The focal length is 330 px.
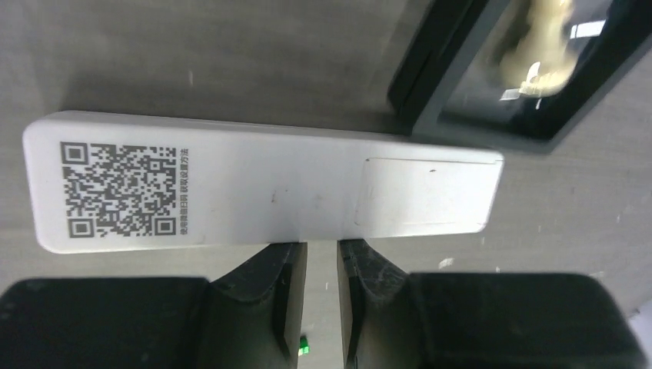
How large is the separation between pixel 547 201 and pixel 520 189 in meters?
0.032

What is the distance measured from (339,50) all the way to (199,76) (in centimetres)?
4.2

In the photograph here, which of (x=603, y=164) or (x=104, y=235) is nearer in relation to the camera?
(x=104, y=235)

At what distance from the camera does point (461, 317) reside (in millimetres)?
32

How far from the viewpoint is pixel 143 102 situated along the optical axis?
95mm

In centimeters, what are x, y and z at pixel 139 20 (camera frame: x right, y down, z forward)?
(-4.6, -4.1, 8.1)

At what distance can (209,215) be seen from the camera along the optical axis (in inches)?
3.79

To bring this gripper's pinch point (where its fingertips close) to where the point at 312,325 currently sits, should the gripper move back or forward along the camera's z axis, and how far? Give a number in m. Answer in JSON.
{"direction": "forward", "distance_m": 0.090}

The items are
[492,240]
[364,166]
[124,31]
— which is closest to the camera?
[124,31]

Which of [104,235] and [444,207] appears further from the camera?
[444,207]

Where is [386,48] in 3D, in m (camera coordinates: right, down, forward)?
(0.019, -0.043, 0.103)

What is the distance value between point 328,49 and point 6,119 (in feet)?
0.297

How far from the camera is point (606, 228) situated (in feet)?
0.842

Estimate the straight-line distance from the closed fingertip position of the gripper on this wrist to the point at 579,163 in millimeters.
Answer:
148

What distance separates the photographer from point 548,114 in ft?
0.400

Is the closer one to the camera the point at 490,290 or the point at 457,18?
the point at 490,290

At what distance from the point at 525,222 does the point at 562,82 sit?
0.440ft

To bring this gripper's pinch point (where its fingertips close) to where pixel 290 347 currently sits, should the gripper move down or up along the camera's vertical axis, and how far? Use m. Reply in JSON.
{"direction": "down", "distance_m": 0.025}

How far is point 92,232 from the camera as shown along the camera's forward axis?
0.087 meters

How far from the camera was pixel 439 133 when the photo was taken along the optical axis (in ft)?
0.346

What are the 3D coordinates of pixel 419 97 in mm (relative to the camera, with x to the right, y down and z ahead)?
(28, -27, 100)

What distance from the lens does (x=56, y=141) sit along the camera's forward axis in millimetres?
76

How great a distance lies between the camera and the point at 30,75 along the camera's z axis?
0.083 m

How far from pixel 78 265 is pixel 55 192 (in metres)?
0.068

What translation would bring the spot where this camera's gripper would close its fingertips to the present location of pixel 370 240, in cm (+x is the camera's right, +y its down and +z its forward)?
(2.7, 1.1, 3.0)

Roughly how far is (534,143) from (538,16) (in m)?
0.046

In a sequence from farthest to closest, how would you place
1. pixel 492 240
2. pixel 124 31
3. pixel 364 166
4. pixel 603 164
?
pixel 492 240 > pixel 603 164 > pixel 364 166 > pixel 124 31
